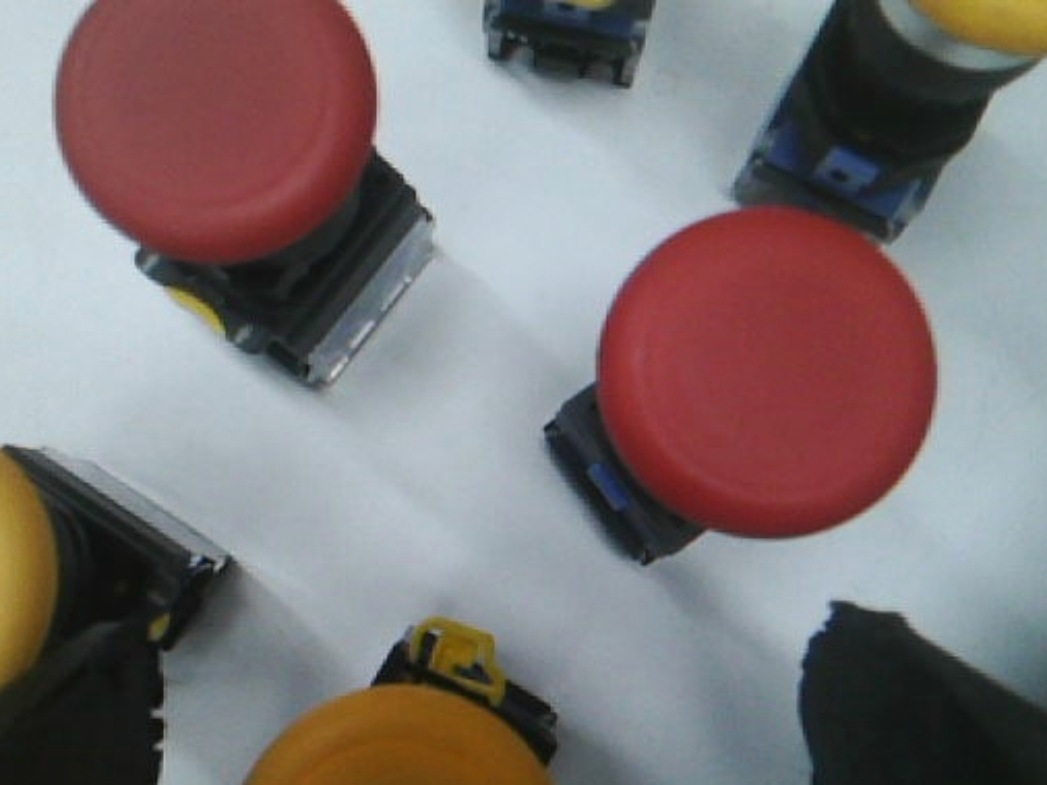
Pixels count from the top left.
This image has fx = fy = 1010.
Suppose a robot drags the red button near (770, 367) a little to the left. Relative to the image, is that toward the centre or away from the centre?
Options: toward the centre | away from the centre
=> toward the centre
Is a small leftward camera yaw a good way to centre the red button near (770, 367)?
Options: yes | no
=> no
